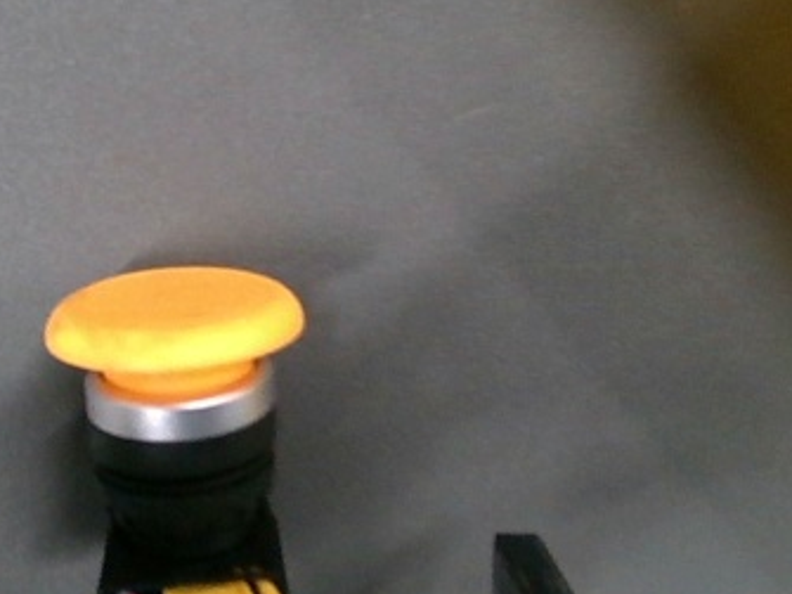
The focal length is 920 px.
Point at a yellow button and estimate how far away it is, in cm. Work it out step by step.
Pixel: (166, 334)
Edge pixels: (46, 334), (299, 334)
Size in the image = 299 - 46 = 253 px
Actual size ≈ 3.7 cm
Depth = focal length × actual size / size in the image = 920 × 3.7 / 253 = 13.5 cm
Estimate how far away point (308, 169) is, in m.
0.157
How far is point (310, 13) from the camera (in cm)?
15.1
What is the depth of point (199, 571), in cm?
13.7
